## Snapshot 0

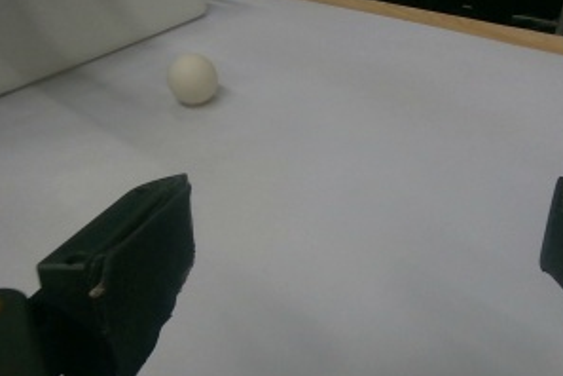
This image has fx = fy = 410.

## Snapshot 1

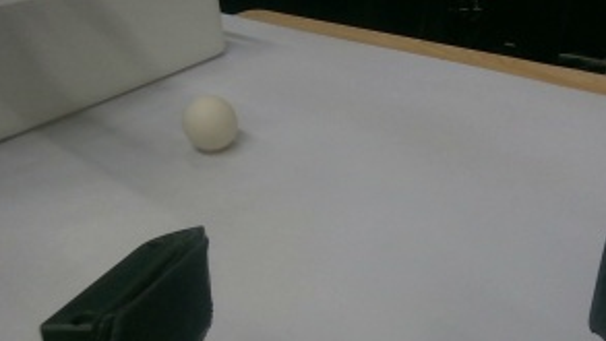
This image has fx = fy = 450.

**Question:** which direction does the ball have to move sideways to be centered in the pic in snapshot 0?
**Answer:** right

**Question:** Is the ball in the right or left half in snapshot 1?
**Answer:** left

